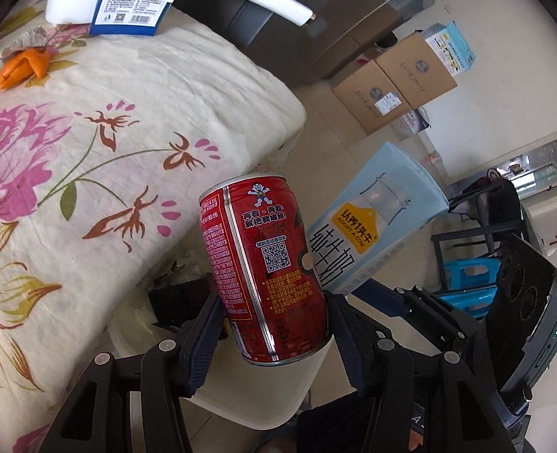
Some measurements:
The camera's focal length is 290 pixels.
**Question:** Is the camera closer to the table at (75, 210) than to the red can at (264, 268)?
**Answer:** Nope

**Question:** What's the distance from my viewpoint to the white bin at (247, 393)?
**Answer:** 20.4 cm

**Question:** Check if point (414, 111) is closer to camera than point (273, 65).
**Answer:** Nope

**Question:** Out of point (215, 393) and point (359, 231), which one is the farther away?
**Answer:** Point (215, 393)

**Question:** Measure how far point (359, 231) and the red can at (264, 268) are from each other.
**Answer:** 5.5 cm

